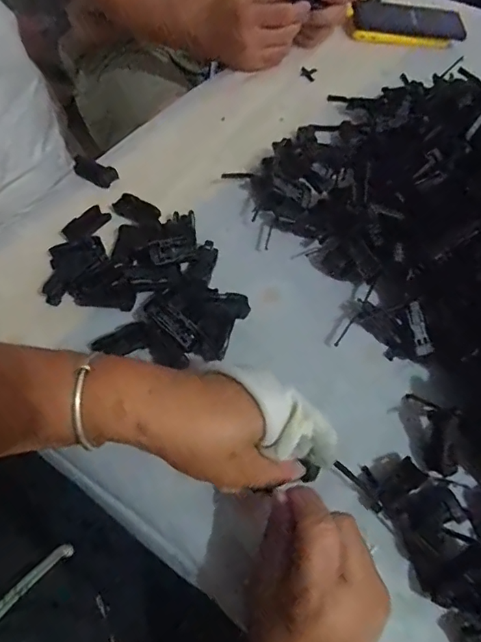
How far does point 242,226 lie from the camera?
478 millimetres

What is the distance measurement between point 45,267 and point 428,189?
35.6cm

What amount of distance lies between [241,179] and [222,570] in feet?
1.230

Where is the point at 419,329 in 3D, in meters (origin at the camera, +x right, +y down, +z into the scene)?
(0.147, 0.007, 0.392)

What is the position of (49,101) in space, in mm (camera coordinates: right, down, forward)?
(-409, -469, 1013)

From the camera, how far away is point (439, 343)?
0.391 metres

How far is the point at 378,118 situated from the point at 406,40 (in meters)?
0.239

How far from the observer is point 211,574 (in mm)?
309

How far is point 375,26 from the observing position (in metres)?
0.699

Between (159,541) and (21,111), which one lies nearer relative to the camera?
(159,541)

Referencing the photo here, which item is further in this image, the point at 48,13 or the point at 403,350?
the point at 48,13

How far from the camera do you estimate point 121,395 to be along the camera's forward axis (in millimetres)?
262

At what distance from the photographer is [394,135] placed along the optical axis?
0.514 metres

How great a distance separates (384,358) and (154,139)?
0.341 meters

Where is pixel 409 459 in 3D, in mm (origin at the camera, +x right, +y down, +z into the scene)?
(124, 102, 349)

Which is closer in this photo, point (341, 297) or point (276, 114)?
point (341, 297)

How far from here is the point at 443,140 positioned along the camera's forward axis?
48.2 centimetres

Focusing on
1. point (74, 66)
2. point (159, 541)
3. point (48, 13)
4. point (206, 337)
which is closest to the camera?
point (159, 541)

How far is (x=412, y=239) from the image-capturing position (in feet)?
1.381

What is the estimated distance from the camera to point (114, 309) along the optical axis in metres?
0.410

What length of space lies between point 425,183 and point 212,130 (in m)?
0.247

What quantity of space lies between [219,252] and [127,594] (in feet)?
1.020

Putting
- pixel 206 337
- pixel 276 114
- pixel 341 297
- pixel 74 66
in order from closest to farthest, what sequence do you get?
pixel 206 337 < pixel 341 297 < pixel 276 114 < pixel 74 66
